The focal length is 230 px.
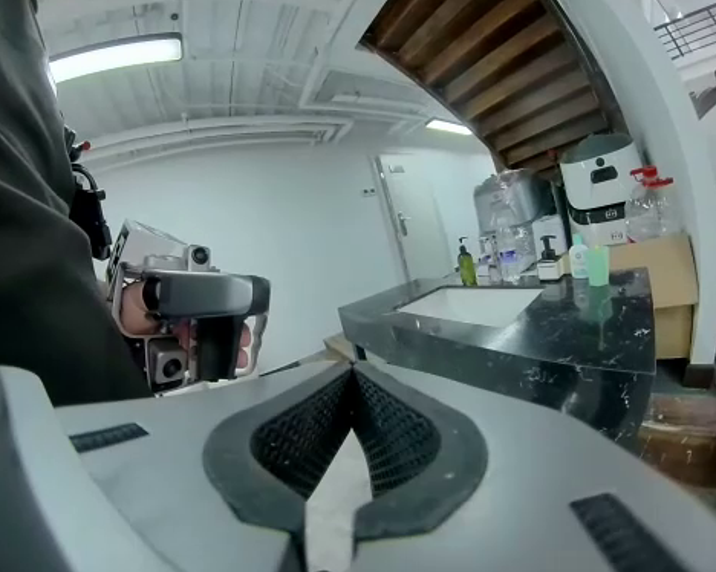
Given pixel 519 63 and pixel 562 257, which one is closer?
pixel 562 257

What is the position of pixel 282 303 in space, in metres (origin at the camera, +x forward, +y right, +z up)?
(2.415, -0.805, -0.198)

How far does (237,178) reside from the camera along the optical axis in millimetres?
2150

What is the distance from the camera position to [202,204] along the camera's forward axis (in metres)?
2.014

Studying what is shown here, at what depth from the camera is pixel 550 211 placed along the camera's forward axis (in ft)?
4.769

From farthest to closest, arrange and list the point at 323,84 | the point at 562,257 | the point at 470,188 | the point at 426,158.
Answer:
1. the point at 470,188
2. the point at 426,158
3. the point at 323,84
4. the point at 562,257

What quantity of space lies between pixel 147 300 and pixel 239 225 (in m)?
2.397

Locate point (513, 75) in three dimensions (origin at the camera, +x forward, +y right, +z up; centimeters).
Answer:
(123.1, 131.9, 168.4)

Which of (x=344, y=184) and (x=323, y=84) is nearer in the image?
(x=323, y=84)

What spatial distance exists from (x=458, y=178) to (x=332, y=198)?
7.928ft

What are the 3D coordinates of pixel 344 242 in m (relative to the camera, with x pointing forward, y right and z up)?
(2.712, -0.155, 0.517)

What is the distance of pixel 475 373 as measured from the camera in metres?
0.445

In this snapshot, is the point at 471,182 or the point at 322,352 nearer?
the point at 322,352

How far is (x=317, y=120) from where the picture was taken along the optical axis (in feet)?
6.844

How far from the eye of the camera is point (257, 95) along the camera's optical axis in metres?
1.733

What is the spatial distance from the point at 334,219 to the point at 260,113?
1501 mm

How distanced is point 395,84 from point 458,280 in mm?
2506

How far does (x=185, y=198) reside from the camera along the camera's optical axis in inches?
76.12

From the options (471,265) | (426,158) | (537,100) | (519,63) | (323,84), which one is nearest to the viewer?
(471,265)

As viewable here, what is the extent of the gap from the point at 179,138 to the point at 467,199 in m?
4.221

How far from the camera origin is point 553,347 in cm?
32.7

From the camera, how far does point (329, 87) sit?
188.3cm

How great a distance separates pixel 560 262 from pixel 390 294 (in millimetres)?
670
